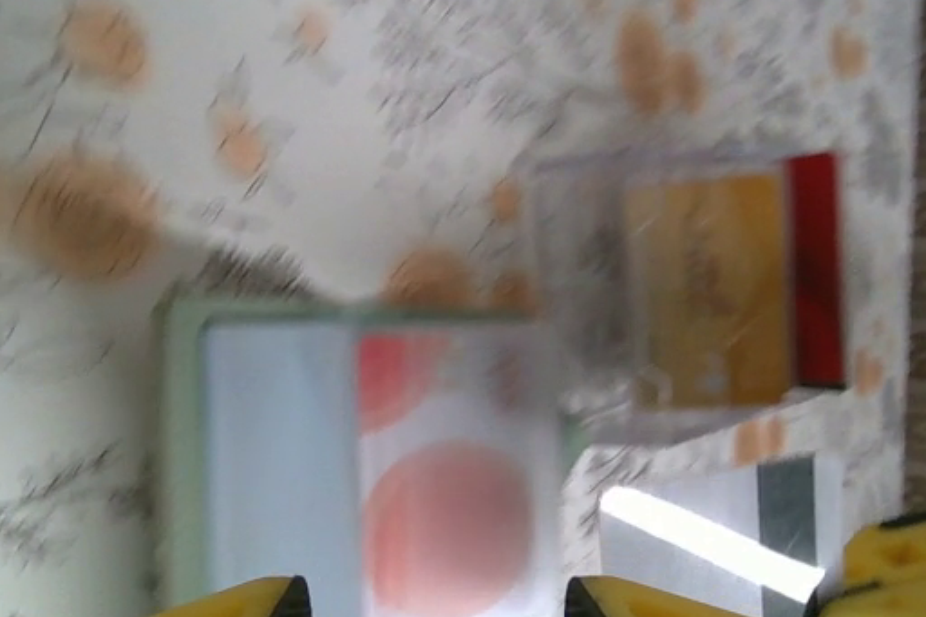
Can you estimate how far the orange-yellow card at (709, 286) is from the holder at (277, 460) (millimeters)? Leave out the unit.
179
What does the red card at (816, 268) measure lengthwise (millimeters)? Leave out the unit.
85
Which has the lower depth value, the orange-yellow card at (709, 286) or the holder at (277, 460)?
holder
